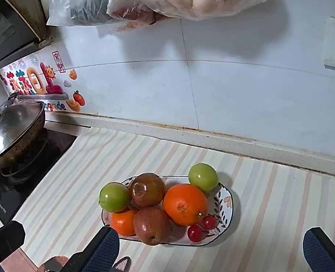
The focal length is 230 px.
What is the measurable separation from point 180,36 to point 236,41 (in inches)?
4.44

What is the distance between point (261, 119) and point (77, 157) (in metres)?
0.55

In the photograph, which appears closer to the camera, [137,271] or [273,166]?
[137,271]

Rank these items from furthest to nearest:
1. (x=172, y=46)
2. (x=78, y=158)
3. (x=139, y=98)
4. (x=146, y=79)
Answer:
(x=78, y=158), (x=139, y=98), (x=146, y=79), (x=172, y=46)

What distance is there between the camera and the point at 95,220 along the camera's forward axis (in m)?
0.48

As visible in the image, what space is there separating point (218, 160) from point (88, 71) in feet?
1.49

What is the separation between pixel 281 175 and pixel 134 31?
45.9cm

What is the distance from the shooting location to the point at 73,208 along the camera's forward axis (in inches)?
20.48

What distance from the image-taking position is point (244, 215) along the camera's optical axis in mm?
401

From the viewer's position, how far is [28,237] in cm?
48.1

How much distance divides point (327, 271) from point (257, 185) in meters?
0.40

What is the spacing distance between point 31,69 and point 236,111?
32.73 inches

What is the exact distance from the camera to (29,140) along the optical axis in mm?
623

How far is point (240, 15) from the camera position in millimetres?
333

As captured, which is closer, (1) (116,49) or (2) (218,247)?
(2) (218,247)

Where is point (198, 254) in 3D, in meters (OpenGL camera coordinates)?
(0.051, -0.212, -0.362)

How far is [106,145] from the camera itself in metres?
0.69

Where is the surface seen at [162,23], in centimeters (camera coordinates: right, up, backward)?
(-1.8, 22.8, -42.0)

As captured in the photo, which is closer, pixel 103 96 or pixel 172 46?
pixel 172 46

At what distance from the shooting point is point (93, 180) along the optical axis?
58.3cm

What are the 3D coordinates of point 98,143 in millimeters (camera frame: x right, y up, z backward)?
(-225, -18, -707)

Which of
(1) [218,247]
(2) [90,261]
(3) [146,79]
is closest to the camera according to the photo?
(2) [90,261]

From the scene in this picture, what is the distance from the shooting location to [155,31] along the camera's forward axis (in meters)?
0.44
